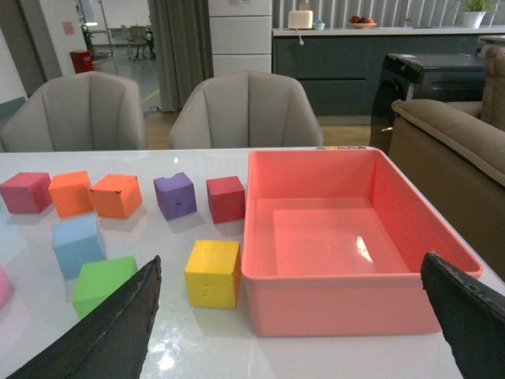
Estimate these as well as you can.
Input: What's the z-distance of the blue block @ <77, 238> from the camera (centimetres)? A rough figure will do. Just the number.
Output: 43
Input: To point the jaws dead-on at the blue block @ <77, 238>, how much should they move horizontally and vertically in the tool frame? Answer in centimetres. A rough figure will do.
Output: left by 25, down by 20
